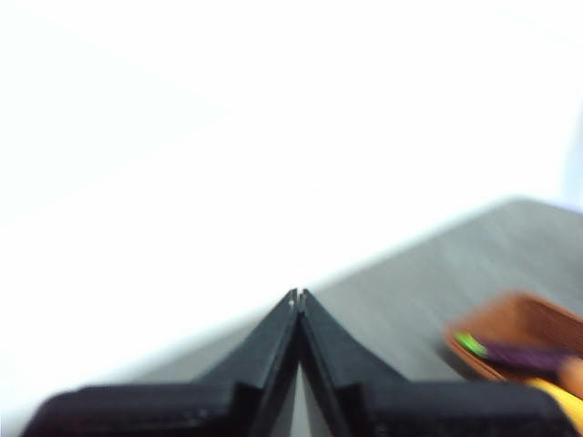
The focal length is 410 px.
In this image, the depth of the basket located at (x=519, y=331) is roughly 71.2 centimetres.
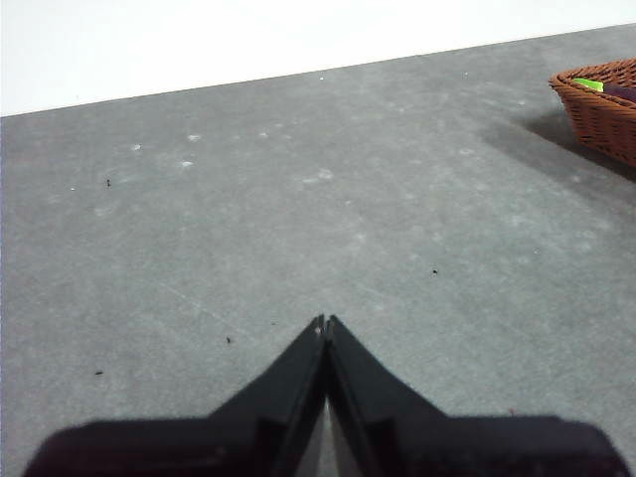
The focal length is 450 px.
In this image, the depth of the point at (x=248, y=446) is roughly 5.3 centimetres.
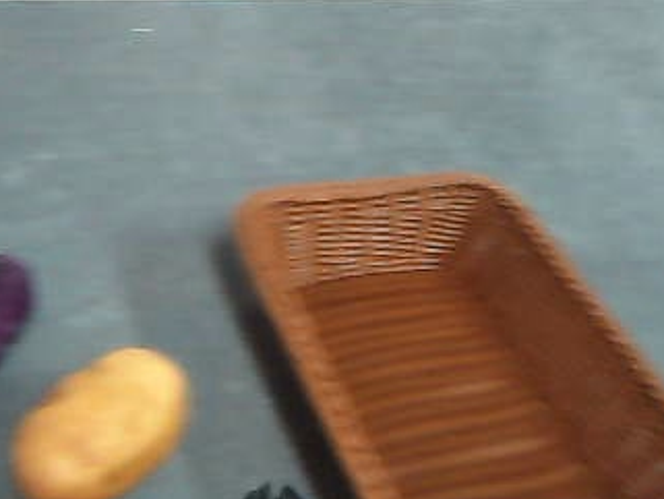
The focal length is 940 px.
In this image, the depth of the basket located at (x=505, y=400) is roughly 56.1 centimetres.
